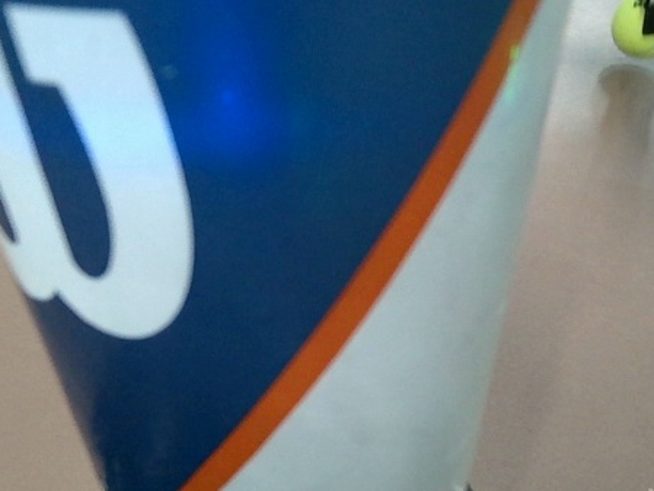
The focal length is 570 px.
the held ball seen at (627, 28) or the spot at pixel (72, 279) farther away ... held ball seen at (627, 28)
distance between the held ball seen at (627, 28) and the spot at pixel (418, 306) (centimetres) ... 61.5
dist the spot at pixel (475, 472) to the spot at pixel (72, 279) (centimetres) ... 20.4
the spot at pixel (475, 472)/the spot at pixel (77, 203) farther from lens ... spot at pixel (475, 472)
